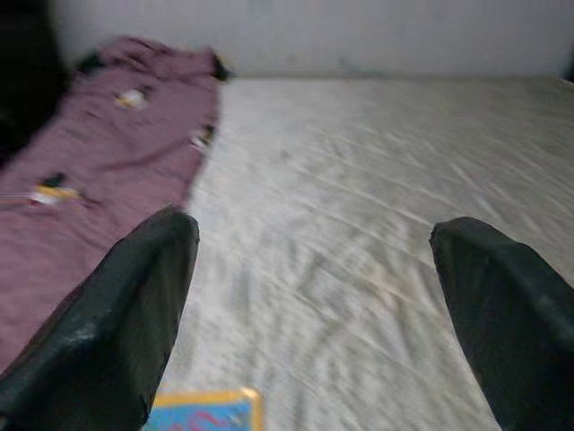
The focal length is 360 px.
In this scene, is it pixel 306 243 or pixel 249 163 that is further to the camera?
pixel 249 163

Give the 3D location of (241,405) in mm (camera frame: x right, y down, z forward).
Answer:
(-50, 211, 396)

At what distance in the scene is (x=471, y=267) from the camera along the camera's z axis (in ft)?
0.27

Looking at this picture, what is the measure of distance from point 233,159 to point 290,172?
14.0 centimetres

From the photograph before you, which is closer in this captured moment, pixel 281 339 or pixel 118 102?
pixel 281 339

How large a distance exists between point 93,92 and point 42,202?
1.668ft

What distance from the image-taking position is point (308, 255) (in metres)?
0.60

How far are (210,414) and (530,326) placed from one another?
1.309ft

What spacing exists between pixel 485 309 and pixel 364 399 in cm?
38.7

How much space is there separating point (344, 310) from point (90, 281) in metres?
0.48

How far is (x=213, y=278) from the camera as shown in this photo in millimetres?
552

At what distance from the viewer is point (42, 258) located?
1.841 feet

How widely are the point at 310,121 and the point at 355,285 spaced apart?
23.11 inches

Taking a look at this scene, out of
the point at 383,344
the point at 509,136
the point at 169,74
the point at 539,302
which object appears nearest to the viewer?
the point at 539,302

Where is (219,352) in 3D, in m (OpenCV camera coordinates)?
(-0.085, 0.177, 0.457)

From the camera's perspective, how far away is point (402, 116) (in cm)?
105.3

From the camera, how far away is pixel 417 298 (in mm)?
528

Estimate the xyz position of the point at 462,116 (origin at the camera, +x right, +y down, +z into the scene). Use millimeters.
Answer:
(511, -277, 1068)

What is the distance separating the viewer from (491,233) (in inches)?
3.34

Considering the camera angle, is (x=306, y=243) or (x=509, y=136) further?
(x=509, y=136)

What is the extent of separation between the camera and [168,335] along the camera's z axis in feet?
0.27

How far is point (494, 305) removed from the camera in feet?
0.24

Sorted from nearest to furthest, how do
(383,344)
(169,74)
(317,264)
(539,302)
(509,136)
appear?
(539,302)
(383,344)
(317,264)
(509,136)
(169,74)
